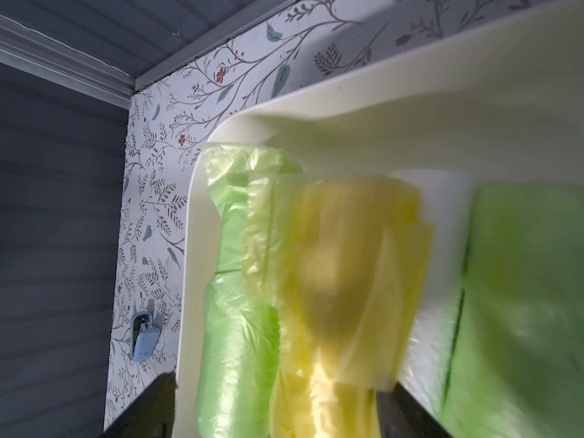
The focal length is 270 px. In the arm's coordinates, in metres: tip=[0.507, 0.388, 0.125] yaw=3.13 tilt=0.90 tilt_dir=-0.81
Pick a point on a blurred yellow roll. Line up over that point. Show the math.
Blurred yellow roll: at (342, 270)
Going straight down, the gripper lands at: (299, 379)
Error right in the image ≈ 0.020 m
Error up in the image ≈ 0.039 m
Image right, in the arm's axes = (cos(yaw), sin(yaw)) = (cos(3.13), sin(3.13)) = (-1.000, 0.012)
Image up, in the arm's axes = (-sin(yaw), cos(yaw)) = (-0.012, -1.000)
Move = error right × image right + error up × image up = 0.020 × (-1.000, 0.012) + 0.039 × (-0.012, -1.000) = (-0.020, -0.039) m
Goal = tip + move = (0.507, 0.388) + (-0.020, -0.039) = (0.487, 0.349) m
Distance to move = √((-0.020)² + (-0.039)²) = 0.044 m
Lined up already (within 0.02 m)? 0.044 ≥ 0.02, so no
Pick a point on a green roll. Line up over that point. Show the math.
Green roll: at (238, 334)
Going straight down, the gripper lands at: (299, 379)
Error right in the image ≈ -0.042 m
Error up in the image ≈ 0.010 m
Image right, in the arm's axes = (cos(yaw), sin(yaw)) = (cos(3.13), sin(3.13)) = (-1.000, 0.012)
Image up, in the arm's axes = (-sin(yaw), cos(yaw)) = (-0.012, -1.000)
Move = error right × image right + error up × image up = -0.042 × (-1.000, 0.012) + 0.010 × (-0.012, -1.000) = (0.042, -0.011) m
Goal = tip + move = (0.507, 0.388) + (0.042, -0.011) = (0.549, 0.377) m
Distance to move = √(0.042² + (-0.011)²) = 0.043 m
Lined up already (within 0.02 m)? 0.043 ≥ 0.02, so no
